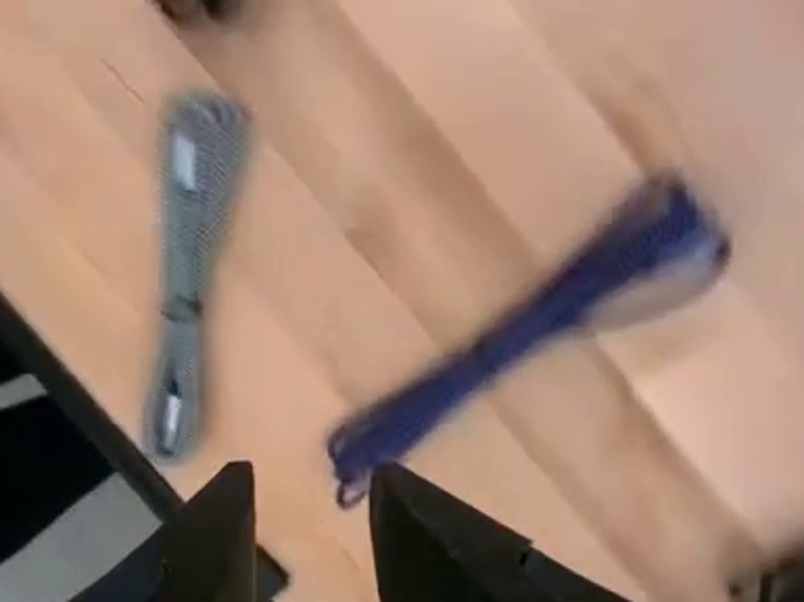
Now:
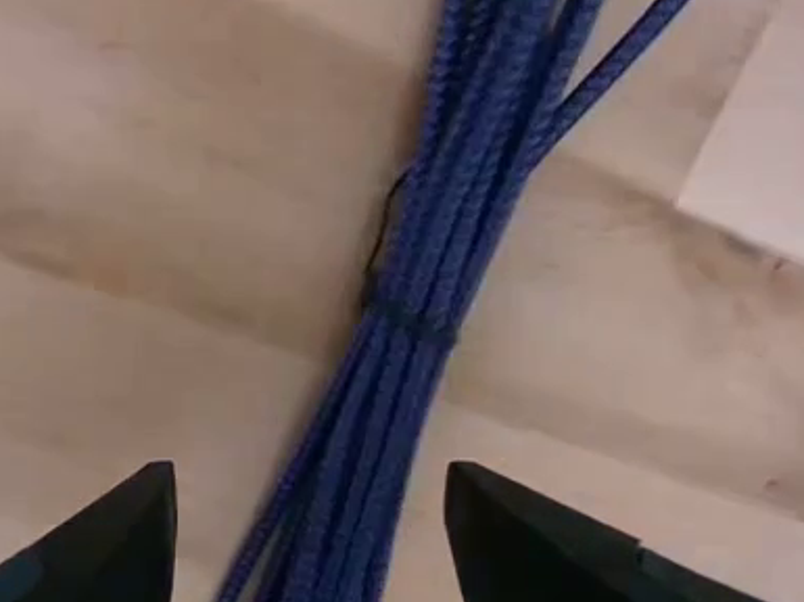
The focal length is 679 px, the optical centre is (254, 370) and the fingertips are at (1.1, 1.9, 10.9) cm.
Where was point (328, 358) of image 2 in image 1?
[444, 352]
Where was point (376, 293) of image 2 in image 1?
[480, 341]
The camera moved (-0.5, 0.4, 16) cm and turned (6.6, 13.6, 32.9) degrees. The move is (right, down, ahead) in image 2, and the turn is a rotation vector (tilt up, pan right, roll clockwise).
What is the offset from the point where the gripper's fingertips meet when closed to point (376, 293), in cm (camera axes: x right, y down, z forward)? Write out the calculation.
Same point in image 1: (480, 341)
Lens distortion: small
Without the rotation = (480, 341) rotated by (-6.6, -13.6, -32.9) degrees = (291, 347)
Parallax in x = 291 - 376 = -85 px
Pixels from centre = 291 - 254 = 37 px
Depth = (focal length * move right - pixels from centre * move ahead) / parallax = (679 * (-0.5) - 37 * 16) / (-85) = (-339.5 - 592) / (-85) = -931.5 / (-85) = 11.0 cm
Right of the camera = (x - centre x) * depth / focal length = (376 - 254) * 11.0 / 679 = 2.0 cm
Down from the camera = (y - centre y) * depth / focal length = (293 - 370) * 11.0 / 679 = -1.2 cm
Offset = (right, down, depth) - fingertips = (2.0, -1.2, 11.0) - (1.1, 1.9, 10.9) = (0.9, -3.1, 0.1) cm
Between the fingers? no
